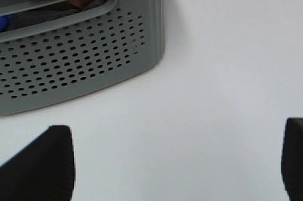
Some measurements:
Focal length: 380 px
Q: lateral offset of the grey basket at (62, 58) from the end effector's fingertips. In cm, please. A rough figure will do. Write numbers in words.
eleven centimetres to the left
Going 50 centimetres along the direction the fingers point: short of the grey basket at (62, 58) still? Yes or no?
no
